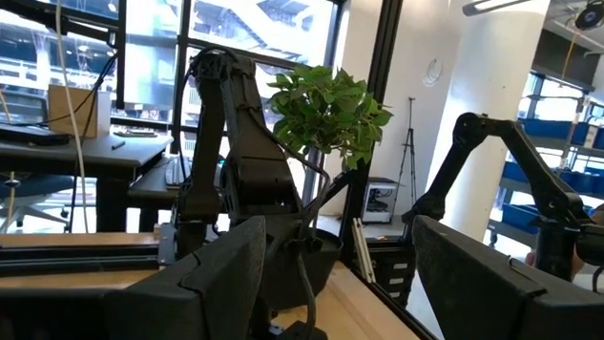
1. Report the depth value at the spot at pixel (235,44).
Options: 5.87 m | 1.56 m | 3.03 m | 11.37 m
3.03 m
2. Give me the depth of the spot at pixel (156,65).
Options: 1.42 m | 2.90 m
2.90 m
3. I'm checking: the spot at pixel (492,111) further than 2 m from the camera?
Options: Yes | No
Yes
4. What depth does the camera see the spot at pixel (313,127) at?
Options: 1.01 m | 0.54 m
0.54 m
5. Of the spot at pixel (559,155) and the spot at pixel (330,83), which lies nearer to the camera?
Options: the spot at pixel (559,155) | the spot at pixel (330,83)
the spot at pixel (330,83)
